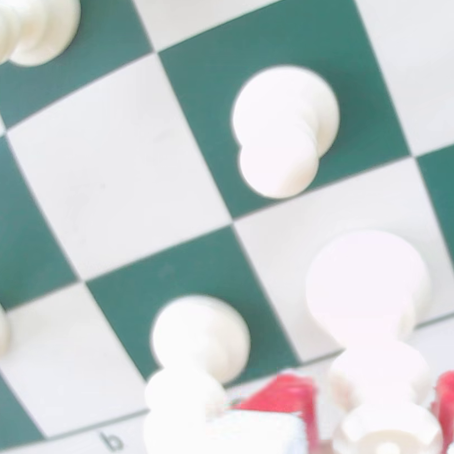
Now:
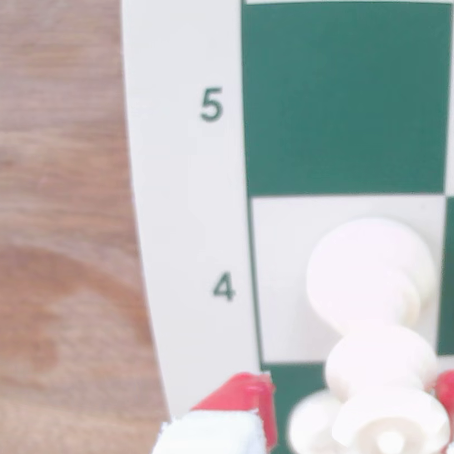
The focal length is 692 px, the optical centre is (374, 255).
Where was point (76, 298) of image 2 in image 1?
out of view
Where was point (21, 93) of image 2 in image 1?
out of view
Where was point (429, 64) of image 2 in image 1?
out of view
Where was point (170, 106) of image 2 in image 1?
out of view
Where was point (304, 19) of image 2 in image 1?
out of view
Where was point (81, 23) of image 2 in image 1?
out of view
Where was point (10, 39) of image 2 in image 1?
out of view
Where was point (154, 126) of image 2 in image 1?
out of view
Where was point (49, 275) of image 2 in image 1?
out of view
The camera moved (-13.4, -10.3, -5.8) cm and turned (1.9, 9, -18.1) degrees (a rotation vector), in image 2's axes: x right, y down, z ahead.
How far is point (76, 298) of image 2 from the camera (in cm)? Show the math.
Match in image 1: out of view, so can't triangulate
Depth ≈ 13.7 cm
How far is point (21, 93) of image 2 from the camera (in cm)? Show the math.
Match in image 1: out of view, so can't triangulate
Depth ≈ 11.5 cm
